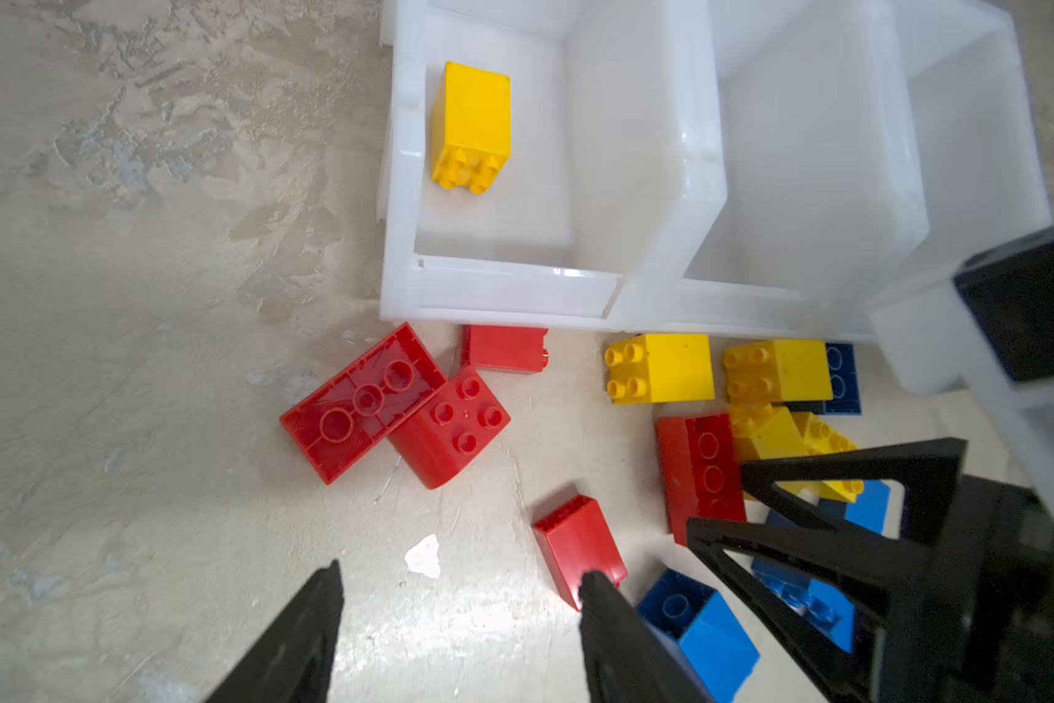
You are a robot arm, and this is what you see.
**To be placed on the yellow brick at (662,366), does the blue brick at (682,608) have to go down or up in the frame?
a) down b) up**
b) up

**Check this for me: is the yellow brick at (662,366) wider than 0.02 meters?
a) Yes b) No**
a) Yes

